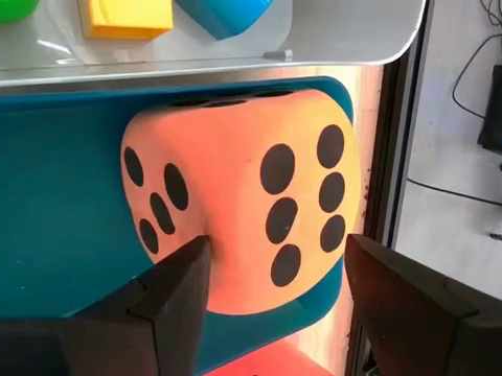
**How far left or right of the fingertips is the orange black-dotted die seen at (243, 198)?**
0.4in to the left

